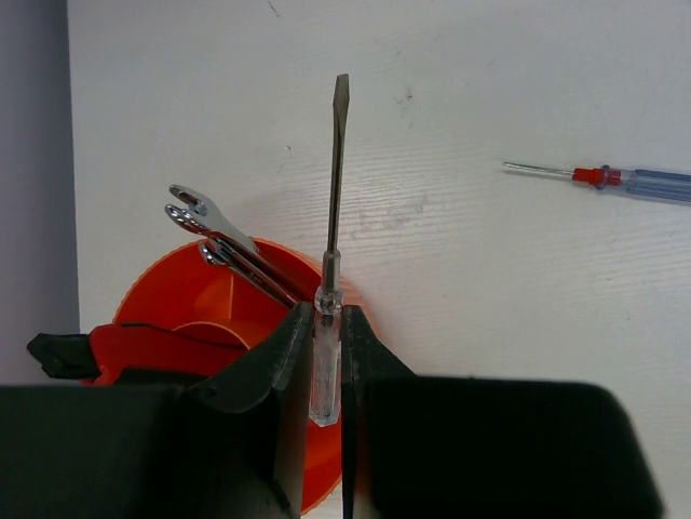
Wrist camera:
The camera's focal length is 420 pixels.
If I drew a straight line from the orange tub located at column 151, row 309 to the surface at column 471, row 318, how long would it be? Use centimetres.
About 20.1 cm apart.

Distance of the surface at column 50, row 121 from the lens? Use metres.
Estimated at 0.375 m.

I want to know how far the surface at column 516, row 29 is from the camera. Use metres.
Roughly 0.290 m from the viewpoint.

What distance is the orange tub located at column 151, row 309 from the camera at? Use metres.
0.248 m, roughly.

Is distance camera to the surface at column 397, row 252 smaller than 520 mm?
yes

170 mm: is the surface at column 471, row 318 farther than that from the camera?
yes

